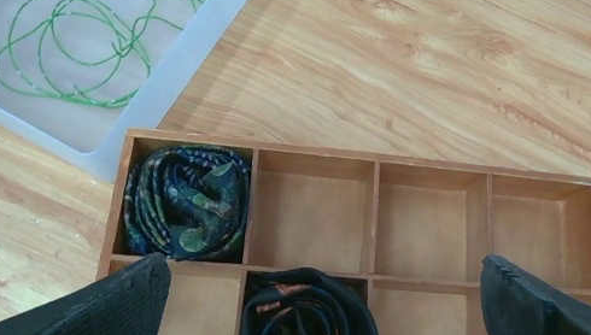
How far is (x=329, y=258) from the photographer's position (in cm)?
38.5

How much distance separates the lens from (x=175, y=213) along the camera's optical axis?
0.333 metres

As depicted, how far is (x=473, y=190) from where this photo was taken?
1.278 ft

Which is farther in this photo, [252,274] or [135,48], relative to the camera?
[135,48]

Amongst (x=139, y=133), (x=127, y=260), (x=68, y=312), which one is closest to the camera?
(x=68, y=312)

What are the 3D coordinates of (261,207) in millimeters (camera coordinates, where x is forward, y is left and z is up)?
(395, 25, -31)

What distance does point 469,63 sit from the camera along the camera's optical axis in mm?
456

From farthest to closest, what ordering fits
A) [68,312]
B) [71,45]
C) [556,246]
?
[71,45] → [556,246] → [68,312]

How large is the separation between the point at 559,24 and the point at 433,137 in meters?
0.181

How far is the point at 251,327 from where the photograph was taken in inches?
12.14

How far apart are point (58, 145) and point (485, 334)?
32.4 cm

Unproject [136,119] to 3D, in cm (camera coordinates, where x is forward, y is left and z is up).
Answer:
(37.9, 11.0, 3.3)

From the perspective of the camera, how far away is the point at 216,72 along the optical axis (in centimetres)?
43.7

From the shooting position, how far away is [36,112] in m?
0.413

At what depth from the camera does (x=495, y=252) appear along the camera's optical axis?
39.2 centimetres

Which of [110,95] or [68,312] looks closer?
[68,312]

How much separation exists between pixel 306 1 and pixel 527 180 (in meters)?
0.242

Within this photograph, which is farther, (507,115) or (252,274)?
(507,115)

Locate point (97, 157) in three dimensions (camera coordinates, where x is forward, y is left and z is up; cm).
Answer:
(35.5, 12.9, 0.6)

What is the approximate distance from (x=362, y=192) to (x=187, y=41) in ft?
0.562

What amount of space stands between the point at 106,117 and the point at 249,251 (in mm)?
164

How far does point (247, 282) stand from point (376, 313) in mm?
102

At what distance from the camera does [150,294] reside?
138 millimetres
